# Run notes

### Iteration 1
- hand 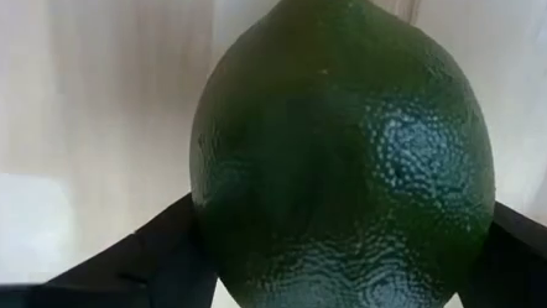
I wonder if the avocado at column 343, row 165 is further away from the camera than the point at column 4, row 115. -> no
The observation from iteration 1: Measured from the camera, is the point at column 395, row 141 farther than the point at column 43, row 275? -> no

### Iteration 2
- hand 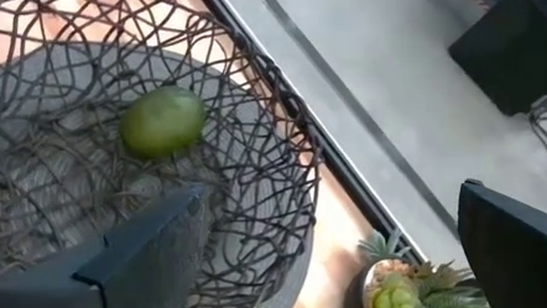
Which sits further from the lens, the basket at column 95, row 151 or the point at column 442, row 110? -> Looks like the point at column 442, row 110.
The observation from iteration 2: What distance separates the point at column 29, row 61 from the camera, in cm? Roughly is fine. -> Maybe 39 cm.

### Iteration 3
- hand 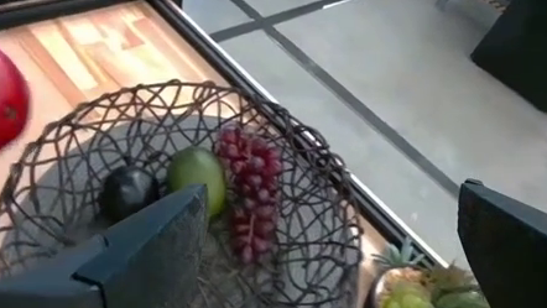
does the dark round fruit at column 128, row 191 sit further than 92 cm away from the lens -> no
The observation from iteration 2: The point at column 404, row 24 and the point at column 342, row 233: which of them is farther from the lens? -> The point at column 404, row 24 is farther.

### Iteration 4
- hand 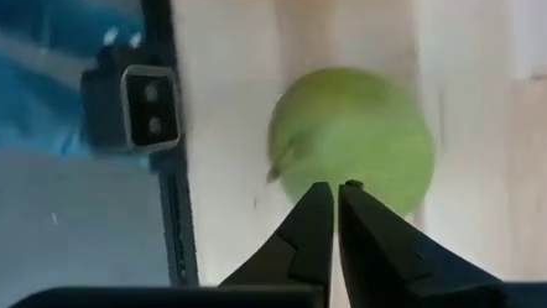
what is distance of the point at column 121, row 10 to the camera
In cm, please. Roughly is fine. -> That's 26 cm.
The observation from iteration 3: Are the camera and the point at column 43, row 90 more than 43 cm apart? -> yes
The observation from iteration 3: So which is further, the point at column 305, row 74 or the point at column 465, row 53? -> The point at column 465, row 53 is further.
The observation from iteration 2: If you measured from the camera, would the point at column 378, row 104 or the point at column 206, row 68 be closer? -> That's the point at column 206, row 68.
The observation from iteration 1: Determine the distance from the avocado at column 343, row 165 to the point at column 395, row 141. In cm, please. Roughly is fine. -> ~1 cm
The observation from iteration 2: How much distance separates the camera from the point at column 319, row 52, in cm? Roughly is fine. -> I'd say 202 cm.
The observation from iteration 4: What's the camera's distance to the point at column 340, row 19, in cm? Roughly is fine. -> It's about 22 cm away.
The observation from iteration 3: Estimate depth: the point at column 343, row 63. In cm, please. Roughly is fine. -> 218 cm from the camera.
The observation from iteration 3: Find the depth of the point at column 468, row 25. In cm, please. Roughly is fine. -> I'd estimate 279 cm.
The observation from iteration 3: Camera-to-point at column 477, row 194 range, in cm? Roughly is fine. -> Somewhere near 9 cm.
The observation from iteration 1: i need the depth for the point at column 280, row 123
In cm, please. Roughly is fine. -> 7 cm or so.
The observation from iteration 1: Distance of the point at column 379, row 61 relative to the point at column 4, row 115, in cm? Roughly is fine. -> Best guess: 11 cm.
